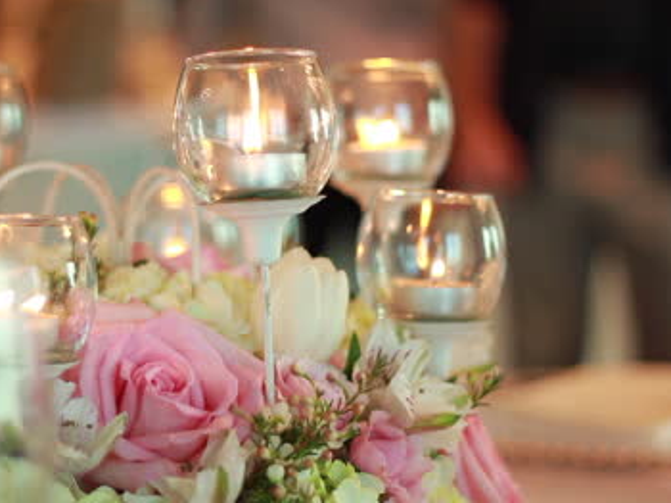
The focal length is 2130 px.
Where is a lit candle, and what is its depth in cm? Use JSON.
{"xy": [2, 329], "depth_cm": 72.3}
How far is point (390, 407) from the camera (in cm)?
84.5
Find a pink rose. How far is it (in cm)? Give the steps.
Pixel: (163, 392)
Opposite edges: (89, 477), (238, 348)
Apparent size = √((238 - 89)² + (477 - 348)²) = 197 px
Physical size ≈ 7.5 cm
Distance from the camera = focal length × physical size / apparent size = 2130 × 7.5 / 197 = 81.1 cm
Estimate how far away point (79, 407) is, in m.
0.794
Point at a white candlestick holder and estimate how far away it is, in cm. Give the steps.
Pixel: (263, 252)
Opposite edges: (261, 200), (271, 402)
Apparent size = √((271 - 261)² + (402 - 200)²) = 202 px
Physical size ≈ 7.9 cm
Distance from the camera = focal length × physical size / apparent size = 2130 × 7.9 / 202 = 83.3 cm
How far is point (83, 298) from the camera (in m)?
0.797
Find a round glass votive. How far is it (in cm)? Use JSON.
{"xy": [12, 290], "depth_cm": 76.8}
